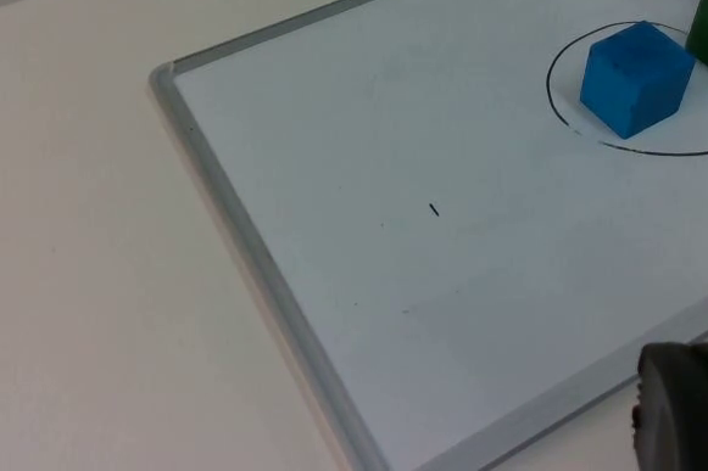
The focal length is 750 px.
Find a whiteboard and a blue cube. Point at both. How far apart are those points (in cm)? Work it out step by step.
Whiteboard: at (472, 264), depth ~ 45.8 cm
Blue cube: at (637, 74), depth ~ 48.3 cm
Offset in the image plane ~ 16.2 cm
Depth offset = 48.3 - 45.8 = 2.5 cm
Straight-line distance = sqrt(offset in the image plane**2 + depth offset**2) = sqrt(16.2**2 + 2.5**2) = 16.4 cm
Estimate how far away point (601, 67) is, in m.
0.501
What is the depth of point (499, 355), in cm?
41.7
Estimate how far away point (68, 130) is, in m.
0.558
